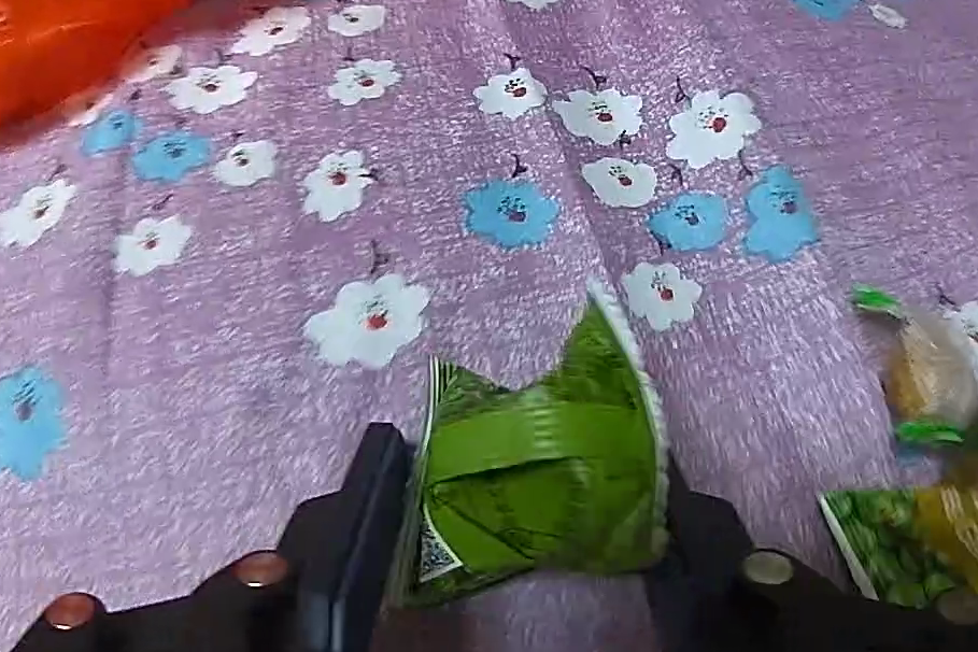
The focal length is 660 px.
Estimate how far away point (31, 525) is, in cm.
10.5
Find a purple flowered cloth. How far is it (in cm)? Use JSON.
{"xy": [143, 317], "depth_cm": 13.7}
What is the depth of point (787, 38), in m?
0.225
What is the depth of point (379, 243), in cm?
15.5
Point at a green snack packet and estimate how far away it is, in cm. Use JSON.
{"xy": [550, 473], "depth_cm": 9.6}
